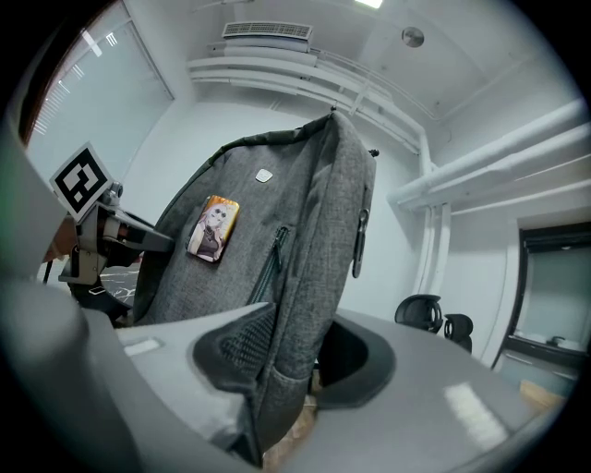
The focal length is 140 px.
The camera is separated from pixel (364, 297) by 124.1 centimeters.
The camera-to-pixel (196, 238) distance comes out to 14.3 centimeters.
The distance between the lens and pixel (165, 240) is 15.0 centimeters.
